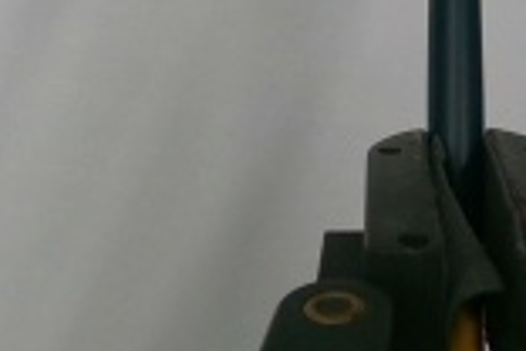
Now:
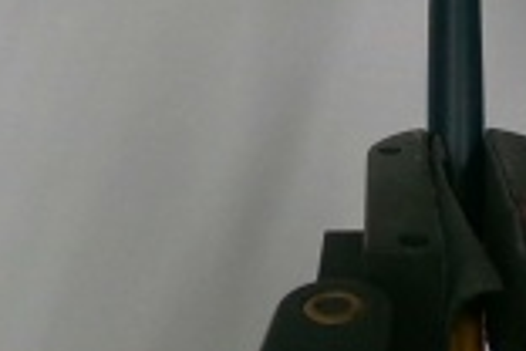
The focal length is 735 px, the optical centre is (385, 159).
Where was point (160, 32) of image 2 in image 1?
out of view
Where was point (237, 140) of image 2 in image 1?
[232, 87]
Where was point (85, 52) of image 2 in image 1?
out of view
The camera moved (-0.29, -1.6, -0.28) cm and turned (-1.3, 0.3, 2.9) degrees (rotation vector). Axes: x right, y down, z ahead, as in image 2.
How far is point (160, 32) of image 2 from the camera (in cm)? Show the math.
Match in image 1: out of view, so can't triangulate
Estimated depth ≈ 19.2 cm
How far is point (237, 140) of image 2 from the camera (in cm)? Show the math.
Match in image 1: (232, 87)
Lens distortion: small
Without the rotation = (232, 87) rotated by (1.3, -0.3, -2.9) degrees = (224, 78)
Shift in y = 78 - 140 = -62 px
Pixels from centre = 78 - 159 = -81 px
Depth = (focal length * move down - pixels from centre * move ahead) / shift = (735 * (-1.6) - (-81) * (-0.28)) / (-62) = (-1176 - 22.68) / (-62) = -1198.68 / (-62) = 19.3 cm
